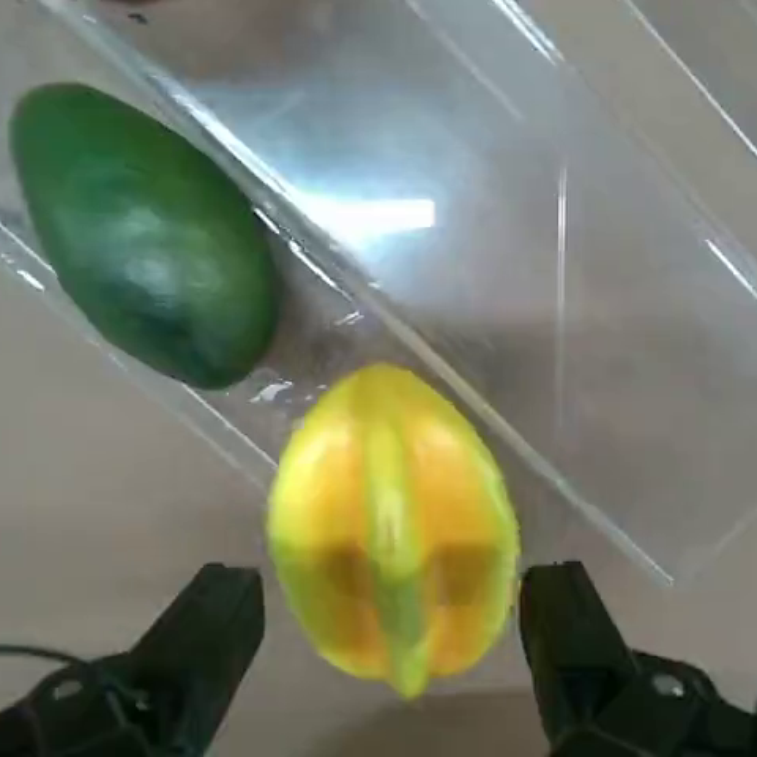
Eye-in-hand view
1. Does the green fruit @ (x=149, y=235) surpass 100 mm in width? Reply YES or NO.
NO
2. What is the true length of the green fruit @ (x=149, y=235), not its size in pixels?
It comes to about 9.5 cm.
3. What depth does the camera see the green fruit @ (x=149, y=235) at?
15.6 cm or so.
